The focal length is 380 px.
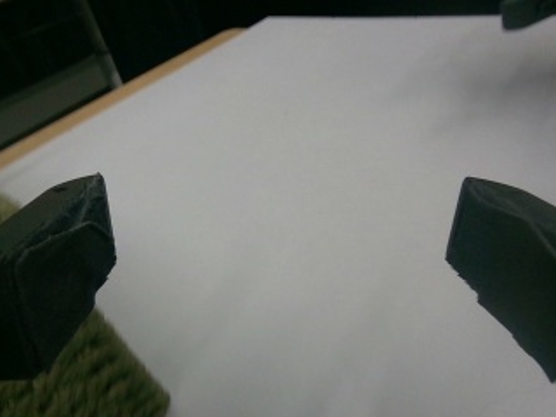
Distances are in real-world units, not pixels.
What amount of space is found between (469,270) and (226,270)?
0.163 m

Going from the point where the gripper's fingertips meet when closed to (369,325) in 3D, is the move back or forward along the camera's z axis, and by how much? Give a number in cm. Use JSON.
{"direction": "forward", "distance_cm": 8.0}

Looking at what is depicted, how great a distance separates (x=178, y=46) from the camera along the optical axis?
2.464 meters

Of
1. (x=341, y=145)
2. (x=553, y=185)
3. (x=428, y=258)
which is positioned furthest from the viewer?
(x=341, y=145)

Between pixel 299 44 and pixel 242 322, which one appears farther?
pixel 299 44

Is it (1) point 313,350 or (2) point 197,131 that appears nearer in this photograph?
(1) point 313,350

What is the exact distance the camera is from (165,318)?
210 millimetres

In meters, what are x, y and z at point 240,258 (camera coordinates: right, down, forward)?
(-0.024, 0.031, 0.238)

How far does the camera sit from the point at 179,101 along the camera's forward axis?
0.447m

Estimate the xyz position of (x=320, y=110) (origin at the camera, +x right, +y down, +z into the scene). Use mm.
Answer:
(41, -97, 376)

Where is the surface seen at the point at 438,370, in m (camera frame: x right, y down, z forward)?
(0.071, 0.072, 0.171)

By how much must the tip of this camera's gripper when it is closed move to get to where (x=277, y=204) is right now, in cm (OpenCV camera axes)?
(-0.4, -0.5, 16.2)

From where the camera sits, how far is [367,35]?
0.520 m

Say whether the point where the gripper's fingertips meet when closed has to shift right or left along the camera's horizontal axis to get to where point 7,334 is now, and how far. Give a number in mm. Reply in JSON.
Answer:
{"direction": "left", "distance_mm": 49}

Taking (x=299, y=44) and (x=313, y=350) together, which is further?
(x=299, y=44)

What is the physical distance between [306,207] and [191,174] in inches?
4.38

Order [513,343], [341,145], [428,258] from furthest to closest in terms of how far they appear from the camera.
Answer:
1. [341,145]
2. [428,258]
3. [513,343]

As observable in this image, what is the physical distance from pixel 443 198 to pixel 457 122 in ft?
0.340

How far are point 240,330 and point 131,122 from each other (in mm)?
314

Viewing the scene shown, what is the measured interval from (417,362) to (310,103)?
281 millimetres

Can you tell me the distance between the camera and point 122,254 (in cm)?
25.6

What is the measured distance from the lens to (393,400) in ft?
0.538

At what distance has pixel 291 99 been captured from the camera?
0.404 metres

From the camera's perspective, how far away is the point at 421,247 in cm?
22.6

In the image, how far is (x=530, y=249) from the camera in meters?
0.073

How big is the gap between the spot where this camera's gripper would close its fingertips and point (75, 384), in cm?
9.7

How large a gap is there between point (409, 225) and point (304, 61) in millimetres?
316
